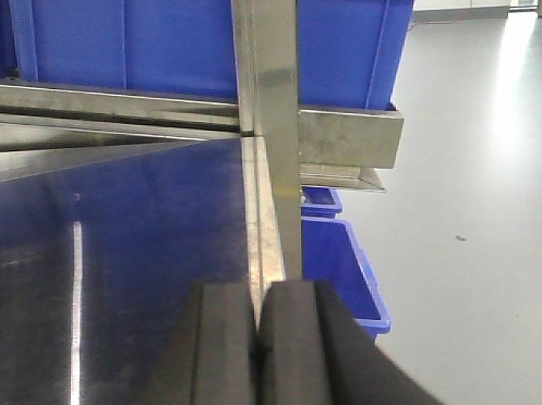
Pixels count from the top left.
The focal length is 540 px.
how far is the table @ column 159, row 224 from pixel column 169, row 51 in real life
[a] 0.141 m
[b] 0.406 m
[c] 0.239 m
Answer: [c]
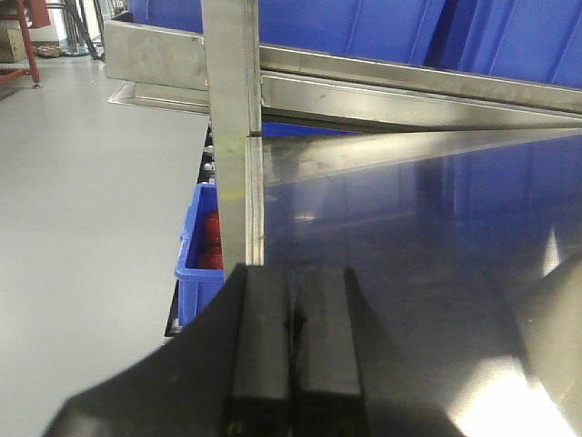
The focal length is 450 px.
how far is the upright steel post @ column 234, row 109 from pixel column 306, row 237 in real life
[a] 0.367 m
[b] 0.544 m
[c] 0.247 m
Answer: [c]
